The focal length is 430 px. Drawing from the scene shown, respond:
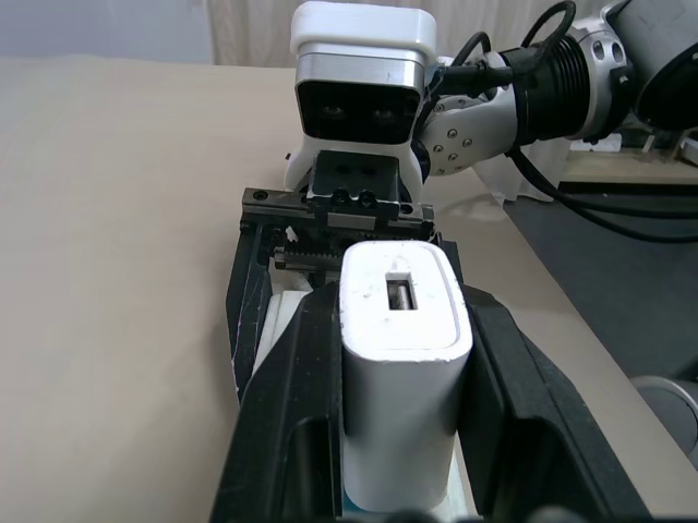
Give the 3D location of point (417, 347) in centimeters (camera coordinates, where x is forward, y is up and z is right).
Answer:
(6.8, -1.3, 1.1)

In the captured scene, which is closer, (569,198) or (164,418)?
(164,418)

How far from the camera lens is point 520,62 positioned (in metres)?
0.236

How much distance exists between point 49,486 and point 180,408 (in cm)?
4.3

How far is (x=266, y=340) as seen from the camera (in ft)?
0.459

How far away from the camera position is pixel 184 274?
0.216 metres

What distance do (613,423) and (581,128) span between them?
0.168 metres

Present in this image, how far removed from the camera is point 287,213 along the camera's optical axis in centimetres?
16.3

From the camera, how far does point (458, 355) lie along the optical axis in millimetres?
67

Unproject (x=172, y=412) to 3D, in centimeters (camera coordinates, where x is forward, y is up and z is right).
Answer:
(15.4, -5.4, -6.3)

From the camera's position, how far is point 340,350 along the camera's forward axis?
0.231ft

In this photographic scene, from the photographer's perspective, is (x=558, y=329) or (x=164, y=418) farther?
(x=558, y=329)

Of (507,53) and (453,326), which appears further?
(507,53)

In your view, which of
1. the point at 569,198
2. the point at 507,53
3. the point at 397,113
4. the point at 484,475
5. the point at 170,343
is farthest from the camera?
the point at 569,198

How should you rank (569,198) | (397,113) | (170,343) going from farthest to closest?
(569,198) > (170,343) > (397,113)

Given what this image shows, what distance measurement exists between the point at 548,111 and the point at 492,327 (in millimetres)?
213

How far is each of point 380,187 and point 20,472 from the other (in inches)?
6.03

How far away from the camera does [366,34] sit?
0.125m

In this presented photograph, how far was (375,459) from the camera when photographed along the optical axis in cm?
7.9

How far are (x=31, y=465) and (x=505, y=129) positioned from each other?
266 millimetres

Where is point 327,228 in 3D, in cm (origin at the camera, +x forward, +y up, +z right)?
(16.5, 1.3, -0.8)

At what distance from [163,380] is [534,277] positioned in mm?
195

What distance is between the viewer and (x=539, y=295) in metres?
0.226
